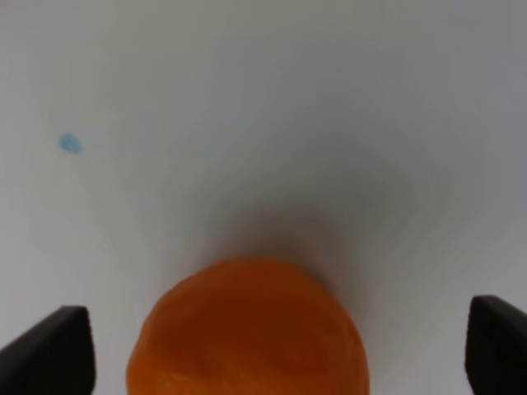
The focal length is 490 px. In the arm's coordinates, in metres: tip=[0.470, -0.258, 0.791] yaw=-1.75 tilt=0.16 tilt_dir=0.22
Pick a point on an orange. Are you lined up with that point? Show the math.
Orange: pixel (249, 327)
Spot straight below the gripper: (284, 273)
Error right in the image: about -0.009 m
Error up in the image: about -0.008 m
Image right, in the arm's axes = (cos(yaw), sin(yaw)) = (cos(-1.75), sin(-1.75)) = (-0.178, -0.984)
Image up, in the arm's axes = (-sin(yaw), cos(yaw)) = (0.984, -0.178)
Move = error right * image right + error up * image up = -0.009 * (-0.178, -0.984) + (-0.008) * (0.984, -0.178) = (-0.006, 0.010) m
Goal = tip + move = (0.470, -0.258) + (-0.006, 0.010) = (0.464, -0.248) m
Length of the move = sqrt((-0.006)^2 + 0.010^2) = 0.012 m
Lined up (within 0.02 m)? 0.012 < 0.02, so yes
